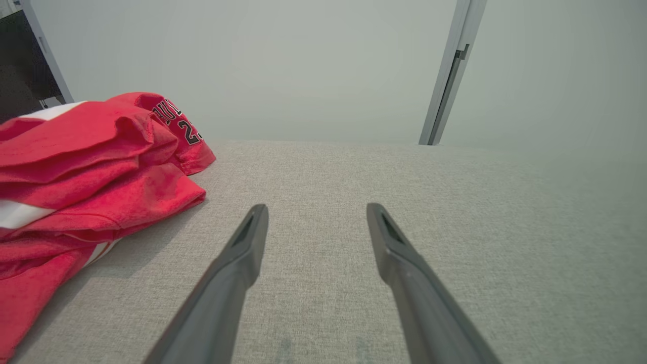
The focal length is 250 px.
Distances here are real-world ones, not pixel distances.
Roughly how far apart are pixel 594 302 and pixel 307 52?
635mm

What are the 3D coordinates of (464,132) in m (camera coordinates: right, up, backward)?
(0.408, 0.177, -0.709)

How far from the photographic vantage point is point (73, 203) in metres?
0.172

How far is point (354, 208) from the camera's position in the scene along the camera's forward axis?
0.263 meters

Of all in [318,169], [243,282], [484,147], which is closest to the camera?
[243,282]

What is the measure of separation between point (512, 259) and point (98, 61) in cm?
89.6

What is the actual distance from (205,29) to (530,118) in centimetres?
87.2

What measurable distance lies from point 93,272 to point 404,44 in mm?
680

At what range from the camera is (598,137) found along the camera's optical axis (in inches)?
27.29

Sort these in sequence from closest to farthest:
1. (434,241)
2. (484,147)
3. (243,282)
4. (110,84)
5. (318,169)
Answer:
1. (243,282)
2. (434,241)
3. (318,169)
4. (110,84)
5. (484,147)

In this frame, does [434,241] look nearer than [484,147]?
Yes

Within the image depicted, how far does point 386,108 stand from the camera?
661mm

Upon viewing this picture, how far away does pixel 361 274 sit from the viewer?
19.9cm

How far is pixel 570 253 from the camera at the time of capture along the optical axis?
221mm

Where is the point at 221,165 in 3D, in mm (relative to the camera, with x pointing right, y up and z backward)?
(-140, 39, -339)

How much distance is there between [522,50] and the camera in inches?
22.66

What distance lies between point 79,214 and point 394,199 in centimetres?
27.3

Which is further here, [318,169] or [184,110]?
[184,110]

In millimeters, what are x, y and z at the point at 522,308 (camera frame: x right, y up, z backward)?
(149, -86, -179)

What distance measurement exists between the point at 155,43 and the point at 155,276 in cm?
61.8

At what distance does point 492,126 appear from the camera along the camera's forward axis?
0.694 m

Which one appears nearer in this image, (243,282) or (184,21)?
(243,282)

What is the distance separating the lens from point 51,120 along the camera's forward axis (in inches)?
6.94
